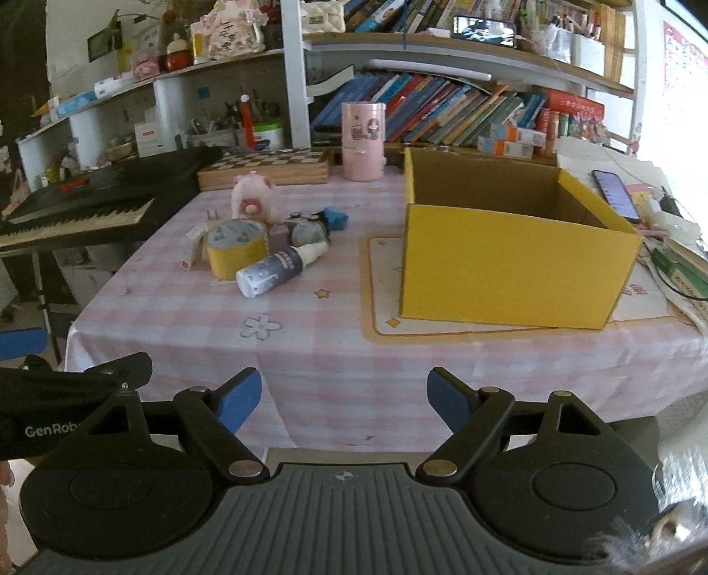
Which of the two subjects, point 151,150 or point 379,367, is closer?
point 379,367

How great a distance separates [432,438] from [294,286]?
24.2 cm

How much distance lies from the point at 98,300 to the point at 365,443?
0.399 m

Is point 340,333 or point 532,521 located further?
point 340,333

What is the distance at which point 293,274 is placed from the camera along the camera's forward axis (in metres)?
0.369

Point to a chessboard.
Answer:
(265, 170)

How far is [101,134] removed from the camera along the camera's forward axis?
2.931 feet

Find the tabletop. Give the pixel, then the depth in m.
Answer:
(336, 354), 0.288 m

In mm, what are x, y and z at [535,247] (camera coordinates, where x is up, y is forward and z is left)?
(39, 245, -165)

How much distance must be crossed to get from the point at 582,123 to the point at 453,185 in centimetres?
64.2

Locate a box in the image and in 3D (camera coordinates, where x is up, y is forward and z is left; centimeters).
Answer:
[509, 247], at (3.8, 25.0, -14.0)

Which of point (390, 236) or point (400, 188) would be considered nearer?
point (390, 236)

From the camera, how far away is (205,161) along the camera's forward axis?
71.7cm

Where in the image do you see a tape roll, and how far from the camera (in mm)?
(236,247), 364 mm

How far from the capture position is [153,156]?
772 millimetres

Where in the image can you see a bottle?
(276,270)

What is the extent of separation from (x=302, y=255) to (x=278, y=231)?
0.058m

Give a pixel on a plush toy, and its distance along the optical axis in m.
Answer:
(253, 194), 0.399 m

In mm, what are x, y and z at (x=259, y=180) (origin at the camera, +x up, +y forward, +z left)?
(147, 403, 106)

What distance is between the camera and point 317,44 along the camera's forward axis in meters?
0.640

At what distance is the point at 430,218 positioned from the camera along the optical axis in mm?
250

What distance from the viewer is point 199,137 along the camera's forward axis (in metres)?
0.858

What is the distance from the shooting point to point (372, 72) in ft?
2.301
